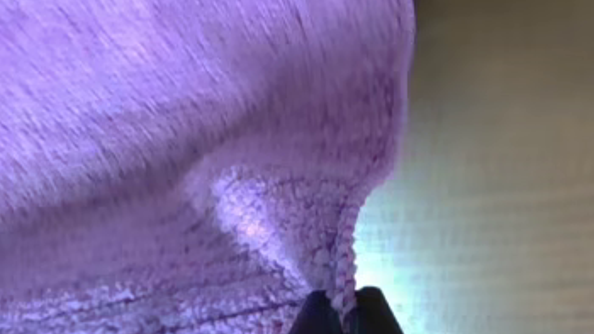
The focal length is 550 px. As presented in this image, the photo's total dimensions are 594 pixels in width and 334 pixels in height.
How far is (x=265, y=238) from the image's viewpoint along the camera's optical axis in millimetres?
141

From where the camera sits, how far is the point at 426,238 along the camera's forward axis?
168mm

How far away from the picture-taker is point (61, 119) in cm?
16.3

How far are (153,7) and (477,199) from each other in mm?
108

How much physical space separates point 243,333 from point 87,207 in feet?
0.199

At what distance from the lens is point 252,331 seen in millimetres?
149

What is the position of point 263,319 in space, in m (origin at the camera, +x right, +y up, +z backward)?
(-0.008, -0.039, -0.146)

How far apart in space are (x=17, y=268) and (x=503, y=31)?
0.525 ft

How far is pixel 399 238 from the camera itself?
0.170 m

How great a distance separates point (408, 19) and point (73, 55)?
3.70 inches

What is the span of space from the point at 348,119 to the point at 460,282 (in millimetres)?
66

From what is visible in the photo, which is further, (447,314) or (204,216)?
(447,314)

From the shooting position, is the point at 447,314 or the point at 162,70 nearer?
the point at 162,70

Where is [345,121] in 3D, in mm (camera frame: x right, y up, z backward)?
(13, 12, -145)

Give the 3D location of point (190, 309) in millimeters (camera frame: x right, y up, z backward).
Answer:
(-29, -39, -156)

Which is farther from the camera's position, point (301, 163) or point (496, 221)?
point (496, 221)

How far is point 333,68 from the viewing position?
14.6 cm

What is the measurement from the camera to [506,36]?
0.481ft

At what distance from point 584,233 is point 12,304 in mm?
173

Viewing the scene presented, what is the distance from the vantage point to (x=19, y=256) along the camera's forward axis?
0.176m

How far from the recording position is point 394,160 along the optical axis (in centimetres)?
15.9
